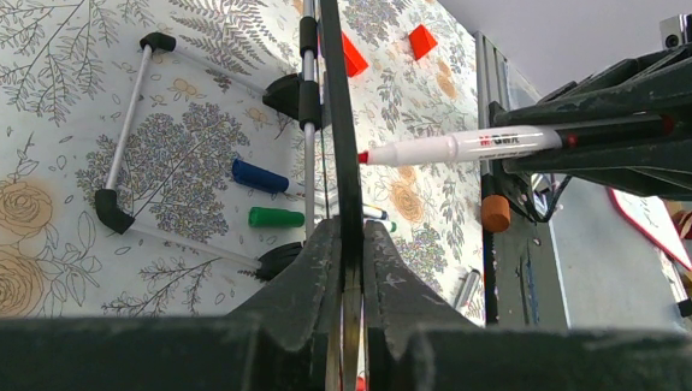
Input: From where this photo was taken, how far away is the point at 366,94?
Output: 52.6 cm
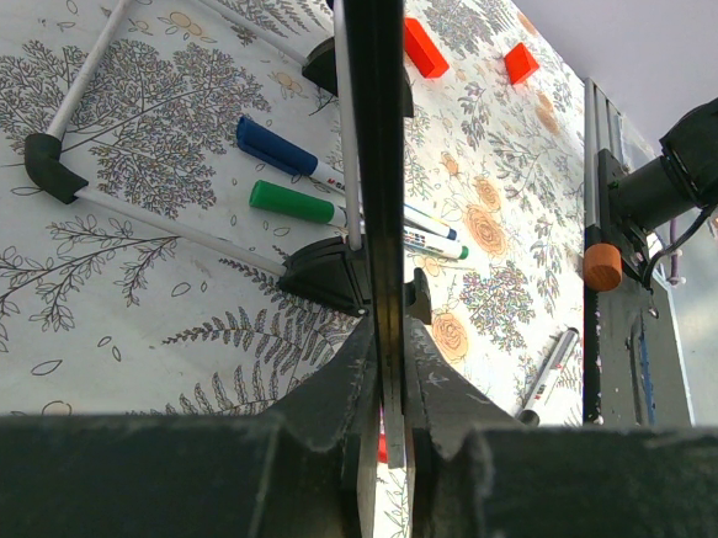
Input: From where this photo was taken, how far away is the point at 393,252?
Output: 7.9 cm
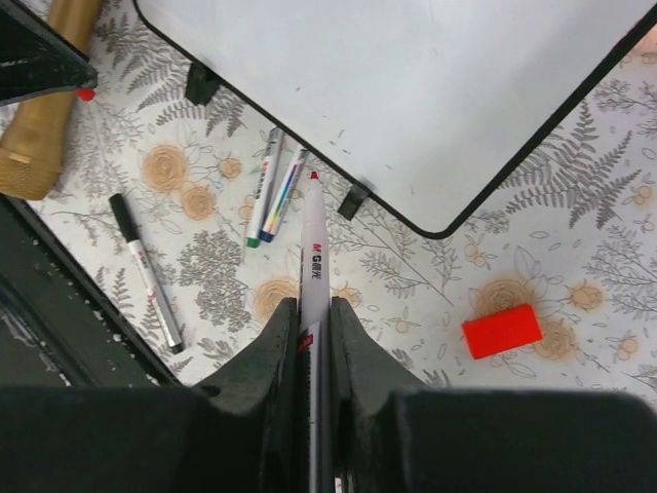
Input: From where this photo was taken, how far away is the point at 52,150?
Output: 35.3 cm
